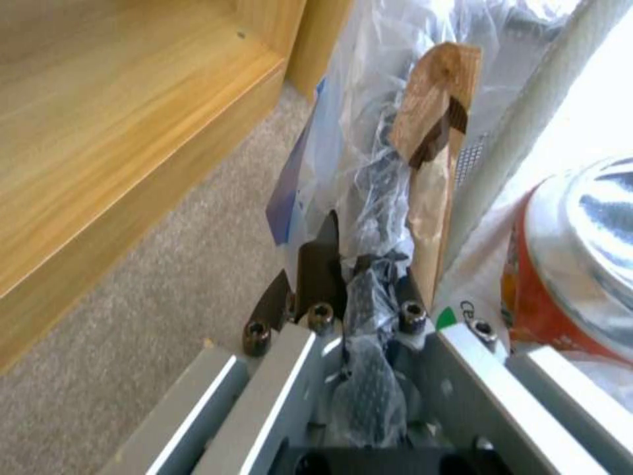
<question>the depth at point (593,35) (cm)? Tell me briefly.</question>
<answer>Close to 10.5 centimeters.</answer>
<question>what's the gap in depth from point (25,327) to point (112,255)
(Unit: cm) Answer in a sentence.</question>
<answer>The gap is 7.0 centimeters.</answer>
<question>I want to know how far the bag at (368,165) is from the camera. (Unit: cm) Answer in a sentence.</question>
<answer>It's about 12.5 centimeters away.</answer>
